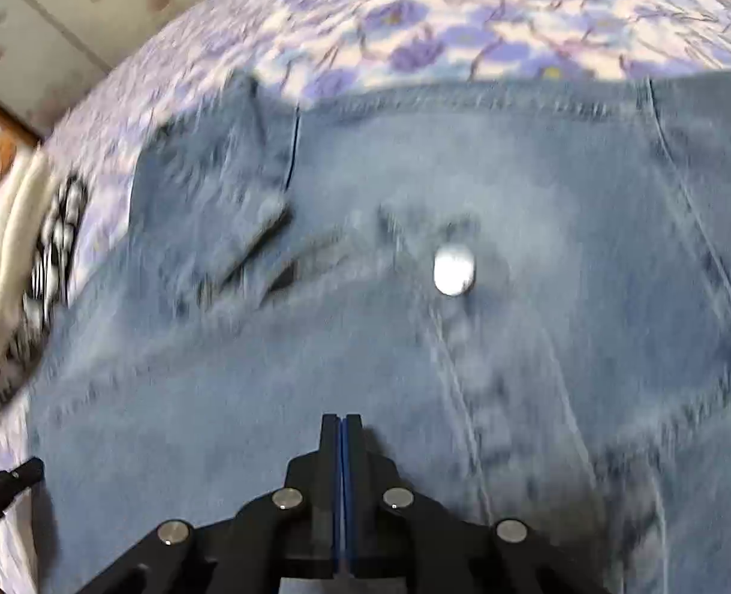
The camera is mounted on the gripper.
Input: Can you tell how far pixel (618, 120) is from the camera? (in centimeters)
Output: 14.0 centimeters
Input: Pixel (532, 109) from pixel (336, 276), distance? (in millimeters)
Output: 136 millimeters
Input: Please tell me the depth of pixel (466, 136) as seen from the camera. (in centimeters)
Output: 16.6 centimeters
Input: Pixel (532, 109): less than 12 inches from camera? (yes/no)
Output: yes
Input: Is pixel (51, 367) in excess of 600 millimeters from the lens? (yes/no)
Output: no
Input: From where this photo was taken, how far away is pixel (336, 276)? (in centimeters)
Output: 15.7 centimeters
